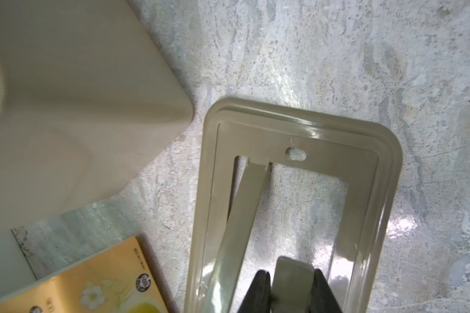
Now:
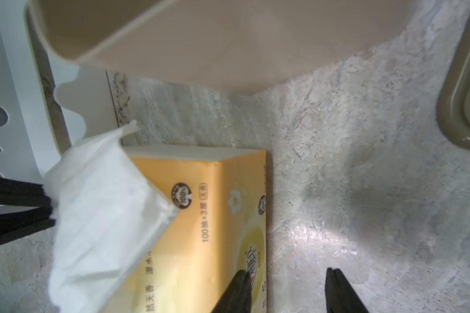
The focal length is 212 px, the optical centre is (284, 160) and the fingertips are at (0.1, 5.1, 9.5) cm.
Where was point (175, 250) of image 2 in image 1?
out of view
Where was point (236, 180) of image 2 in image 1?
[88, 279]
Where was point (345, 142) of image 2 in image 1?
[194, 205]
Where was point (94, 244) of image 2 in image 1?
out of view
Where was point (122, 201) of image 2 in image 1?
out of view
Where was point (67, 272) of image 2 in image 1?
out of view
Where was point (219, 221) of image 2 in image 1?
out of view
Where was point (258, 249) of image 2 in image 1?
out of view
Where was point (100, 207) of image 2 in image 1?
out of view
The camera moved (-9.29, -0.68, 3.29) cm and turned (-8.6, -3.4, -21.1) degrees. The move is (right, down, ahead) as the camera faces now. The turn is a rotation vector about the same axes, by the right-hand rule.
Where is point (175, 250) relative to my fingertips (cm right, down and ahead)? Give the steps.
In image 1: out of view, so can't triangulate
Depth: about 10.1 cm
Right of the camera: about -5.2 cm
Down from the camera: about 4.0 cm
From the fingertips = (right, down, depth) - fingertips = (-5.2, 4.0, 10.1) - (0.1, 5.1, 9.5) = (-5.3, -1.1, 0.6) cm
Would closing now pinch that exact spot? no
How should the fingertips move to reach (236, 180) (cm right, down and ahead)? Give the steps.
In image 1: (88, 279)
Lens distortion: small
Without the rotation = (88, 279) rotated by (8.6, 3.4, 21.1) degrees = (97, 169)
Shift in x = 97 - 236 = -139 px
Pixels from centre = 97 - 284 = -187 px
Depth = (focal length * move right - pixels from centre * move ahead) / shift = (212 * (-9.29) - (-187) * 3.29) / (-139) = (-1969.48 - (-615.23)) / (-139) = -1354.25 / (-139) = 9.7 cm
Right of the camera = (x - centre x) * depth / focal length = (236 - 284) * 9.7 / 212 = -2.2 cm
Down from the camera = (y - centre y) * depth / focal length = (180 - 160) * 9.7 / 212 = 0.9 cm
From the fingertips = (right, down, depth) - fingertips = (-2.2, 0.9, 9.7) - (0.1, 5.1, 9.5) = (-2.3, -4.2, 0.2) cm
Would closing now pinch that exact spot? no
